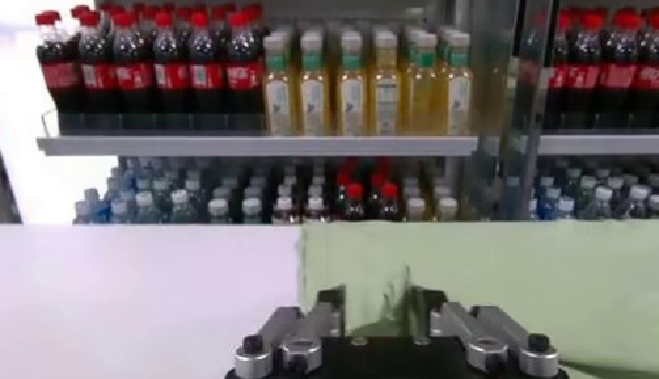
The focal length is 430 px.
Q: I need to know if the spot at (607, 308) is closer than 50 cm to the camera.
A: yes
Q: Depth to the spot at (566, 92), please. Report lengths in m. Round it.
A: about 0.86 m
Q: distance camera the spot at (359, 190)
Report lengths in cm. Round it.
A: about 94 cm
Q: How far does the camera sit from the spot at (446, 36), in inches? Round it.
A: about 34 in
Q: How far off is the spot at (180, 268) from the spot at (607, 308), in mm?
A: about 285 mm
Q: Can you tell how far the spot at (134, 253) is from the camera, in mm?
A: about 330 mm
